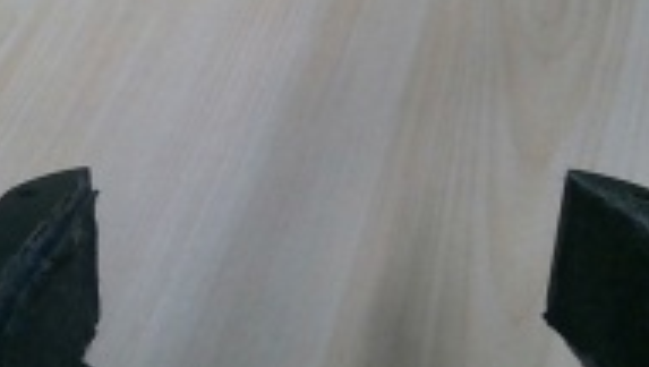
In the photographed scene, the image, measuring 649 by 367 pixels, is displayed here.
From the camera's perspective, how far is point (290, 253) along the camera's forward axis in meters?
0.179

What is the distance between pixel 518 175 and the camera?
0.627ft

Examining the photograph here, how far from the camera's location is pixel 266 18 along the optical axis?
0.225 m

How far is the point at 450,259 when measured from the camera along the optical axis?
178 millimetres

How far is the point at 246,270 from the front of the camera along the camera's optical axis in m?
0.177

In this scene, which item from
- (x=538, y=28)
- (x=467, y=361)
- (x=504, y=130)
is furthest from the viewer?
(x=538, y=28)

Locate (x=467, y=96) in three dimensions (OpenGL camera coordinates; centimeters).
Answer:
(3.8, 2.4, -20.6)

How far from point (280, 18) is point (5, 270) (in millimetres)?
164

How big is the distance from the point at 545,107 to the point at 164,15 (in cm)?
11.6

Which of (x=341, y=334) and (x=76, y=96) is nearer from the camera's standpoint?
(x=341, y=334)

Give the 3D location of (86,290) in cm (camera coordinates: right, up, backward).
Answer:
(-3.2, -1.4, -9.7)

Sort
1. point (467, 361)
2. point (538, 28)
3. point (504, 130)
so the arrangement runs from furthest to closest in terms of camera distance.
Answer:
point (538, 28), point (504, 130), point (467, 361)

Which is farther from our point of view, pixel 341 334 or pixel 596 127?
pixel 596 127

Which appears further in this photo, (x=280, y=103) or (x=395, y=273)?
(x=280, y=103)

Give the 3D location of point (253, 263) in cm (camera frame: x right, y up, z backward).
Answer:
(-1.8, -1.9, -17.8)

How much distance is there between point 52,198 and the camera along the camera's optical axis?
0.089m

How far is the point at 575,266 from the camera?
10.4cm

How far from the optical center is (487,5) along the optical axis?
226 millimetres

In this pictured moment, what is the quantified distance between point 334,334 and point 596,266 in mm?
81

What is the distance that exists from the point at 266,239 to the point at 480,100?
71mm

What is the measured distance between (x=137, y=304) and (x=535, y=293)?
0.302 feet

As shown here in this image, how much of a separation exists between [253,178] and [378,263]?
1.57 inches

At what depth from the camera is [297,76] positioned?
211mm
